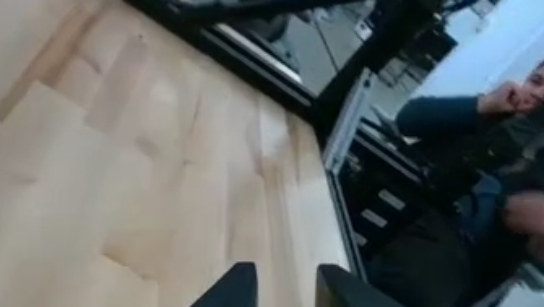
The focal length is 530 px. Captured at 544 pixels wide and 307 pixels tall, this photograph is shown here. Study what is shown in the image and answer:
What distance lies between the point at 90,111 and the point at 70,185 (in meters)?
0.10

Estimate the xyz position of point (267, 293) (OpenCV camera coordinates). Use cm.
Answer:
(-0.4, 10.5, 39.0)

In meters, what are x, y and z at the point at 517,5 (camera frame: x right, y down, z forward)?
(1.642, -0.986, 3.713)

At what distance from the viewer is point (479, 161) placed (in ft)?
2.63

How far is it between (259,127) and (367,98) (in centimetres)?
16.3

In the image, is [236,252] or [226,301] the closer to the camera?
[226,301]

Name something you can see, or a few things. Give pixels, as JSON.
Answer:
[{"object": "person", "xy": [458, 116]}]

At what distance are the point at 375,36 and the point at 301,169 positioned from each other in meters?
0.21

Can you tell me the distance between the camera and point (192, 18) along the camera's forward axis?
0.67m

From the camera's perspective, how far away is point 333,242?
1.717ft

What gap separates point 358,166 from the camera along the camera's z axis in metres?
0.78

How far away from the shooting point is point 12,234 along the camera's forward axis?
10.89 inches

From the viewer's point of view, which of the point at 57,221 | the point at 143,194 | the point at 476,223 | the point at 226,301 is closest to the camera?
the point at 226,301

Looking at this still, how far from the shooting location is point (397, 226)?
2.783 feet

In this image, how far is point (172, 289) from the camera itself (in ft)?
1.08

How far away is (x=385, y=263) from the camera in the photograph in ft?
2.86

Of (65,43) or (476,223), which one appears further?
(476,223)

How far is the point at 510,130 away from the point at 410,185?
159 mm
